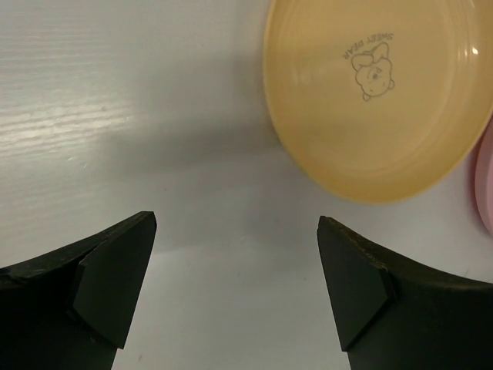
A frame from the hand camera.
Hey, is the hand aimed at the yellow-orange round plate near 379,85 to within about 0.04 m? Return a boolean. false
Which of the pink plate near 483,183 and the faint bear emblem near 372,65 sits nearer to my fingertips? the faint bear emblem
Camera distance of the yellow-orange round plate near 379,85? 0.234 m
